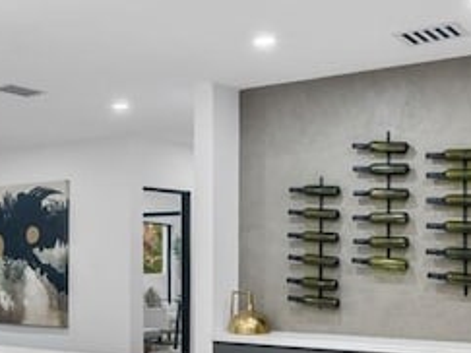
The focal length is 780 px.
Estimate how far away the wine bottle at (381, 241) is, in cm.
471.1
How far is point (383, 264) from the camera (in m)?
4.734
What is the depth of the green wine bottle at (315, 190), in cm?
497.9
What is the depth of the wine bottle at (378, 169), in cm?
471.3
